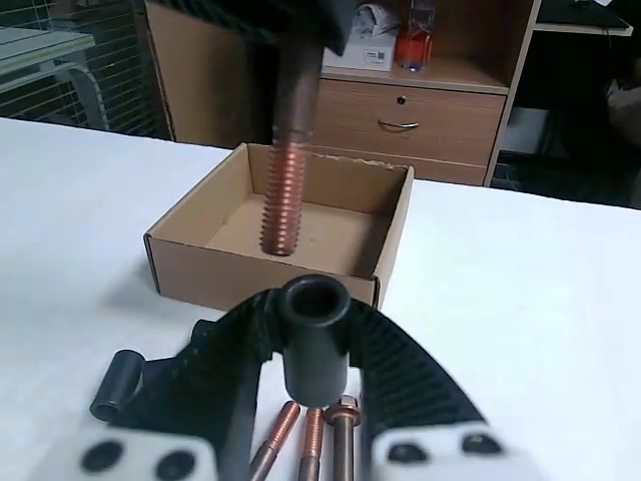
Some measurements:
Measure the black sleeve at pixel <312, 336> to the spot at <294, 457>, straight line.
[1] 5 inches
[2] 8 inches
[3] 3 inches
1
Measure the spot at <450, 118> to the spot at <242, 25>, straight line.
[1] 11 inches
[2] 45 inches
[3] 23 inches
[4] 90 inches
2
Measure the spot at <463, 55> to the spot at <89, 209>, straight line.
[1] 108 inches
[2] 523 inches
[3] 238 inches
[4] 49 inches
4
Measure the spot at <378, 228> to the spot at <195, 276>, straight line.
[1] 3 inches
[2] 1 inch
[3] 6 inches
3
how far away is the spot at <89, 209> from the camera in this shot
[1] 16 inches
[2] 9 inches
1
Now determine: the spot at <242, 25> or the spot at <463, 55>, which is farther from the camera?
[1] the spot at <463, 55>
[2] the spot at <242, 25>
1
